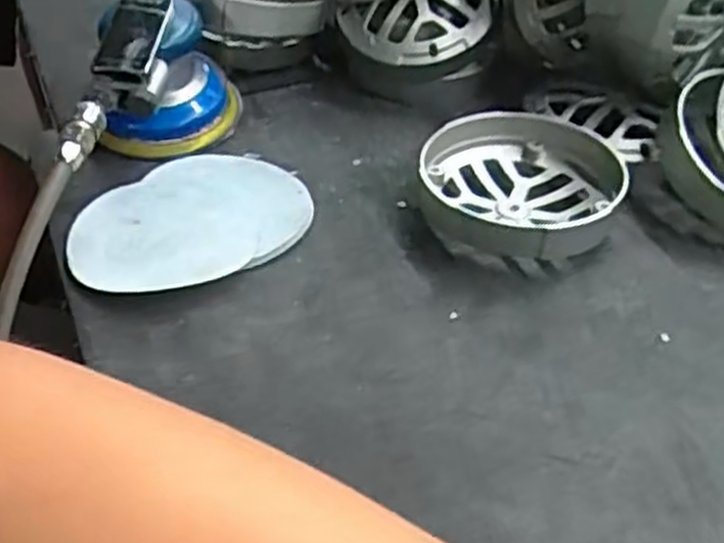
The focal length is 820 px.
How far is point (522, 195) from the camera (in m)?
0.493
